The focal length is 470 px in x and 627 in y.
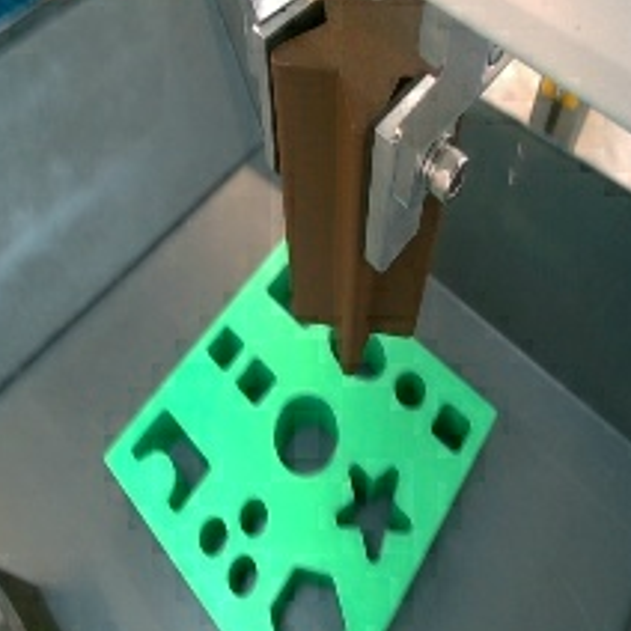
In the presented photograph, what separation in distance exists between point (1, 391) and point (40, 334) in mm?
54

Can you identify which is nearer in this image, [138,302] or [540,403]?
[540,403]

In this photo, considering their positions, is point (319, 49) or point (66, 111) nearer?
point (319, 49)

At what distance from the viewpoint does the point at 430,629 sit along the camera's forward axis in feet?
1.189

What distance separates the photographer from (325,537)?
0.347 meters

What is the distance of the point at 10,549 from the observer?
15.77 inches

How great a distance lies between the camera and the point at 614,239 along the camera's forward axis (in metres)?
0.336

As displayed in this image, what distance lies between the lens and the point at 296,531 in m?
0.349

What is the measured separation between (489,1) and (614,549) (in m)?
0.416

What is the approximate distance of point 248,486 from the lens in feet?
1.197

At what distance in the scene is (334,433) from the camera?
1.350 ft

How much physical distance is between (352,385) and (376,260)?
0.883ft

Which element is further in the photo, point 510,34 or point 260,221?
point 260,221

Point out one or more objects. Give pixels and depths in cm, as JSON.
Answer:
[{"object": "peg", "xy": [349, 165], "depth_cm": 12.0}, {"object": "curved notch", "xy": [19, 626], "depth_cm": 32.3}]

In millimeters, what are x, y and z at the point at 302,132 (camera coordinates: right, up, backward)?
(-4, 40, -132)

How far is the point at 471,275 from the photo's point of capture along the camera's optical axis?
453 mm

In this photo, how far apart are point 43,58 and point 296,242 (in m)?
0.453

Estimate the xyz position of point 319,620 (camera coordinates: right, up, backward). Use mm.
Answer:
(3, -179, -368)
